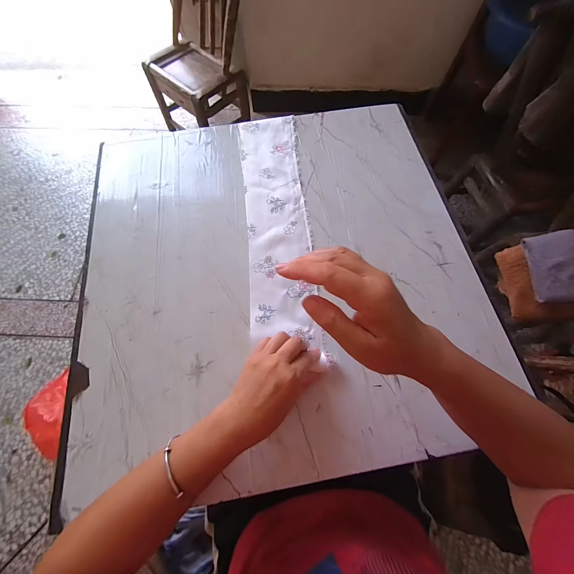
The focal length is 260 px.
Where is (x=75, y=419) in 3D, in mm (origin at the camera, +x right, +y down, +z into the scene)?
(-272, 171, 337)

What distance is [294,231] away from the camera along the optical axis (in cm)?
43.3

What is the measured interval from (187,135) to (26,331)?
106.8 cm

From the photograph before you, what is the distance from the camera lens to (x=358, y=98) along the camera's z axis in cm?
139.6

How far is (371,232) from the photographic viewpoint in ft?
1.43

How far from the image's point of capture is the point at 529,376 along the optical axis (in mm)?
354

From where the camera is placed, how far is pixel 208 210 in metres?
0.45

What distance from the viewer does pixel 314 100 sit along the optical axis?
1406 millimetres

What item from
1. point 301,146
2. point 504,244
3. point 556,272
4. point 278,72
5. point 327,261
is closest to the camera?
point 327,261

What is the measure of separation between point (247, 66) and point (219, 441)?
155.8 centimetres

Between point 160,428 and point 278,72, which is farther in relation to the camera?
point 278,72

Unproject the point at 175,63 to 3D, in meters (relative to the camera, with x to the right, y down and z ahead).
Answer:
(-0.496, -0.997, 1.172)

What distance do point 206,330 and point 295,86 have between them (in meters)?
1.47

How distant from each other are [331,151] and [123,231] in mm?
397

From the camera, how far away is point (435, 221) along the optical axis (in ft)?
1.44

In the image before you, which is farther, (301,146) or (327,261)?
(301,146)

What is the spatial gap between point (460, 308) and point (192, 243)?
1.388 ft

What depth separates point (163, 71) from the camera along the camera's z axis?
113.1 centimetres

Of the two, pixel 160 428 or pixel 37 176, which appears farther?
pixel 37 176

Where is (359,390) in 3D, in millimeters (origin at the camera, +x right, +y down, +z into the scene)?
(96, 137, 345)

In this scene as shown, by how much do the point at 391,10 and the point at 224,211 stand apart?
4.609 feet

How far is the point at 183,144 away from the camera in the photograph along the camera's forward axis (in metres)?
0.51

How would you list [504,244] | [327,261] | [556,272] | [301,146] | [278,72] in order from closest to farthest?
[327,261] < [301,146] < [556,272] < [504,244] < [278,72]
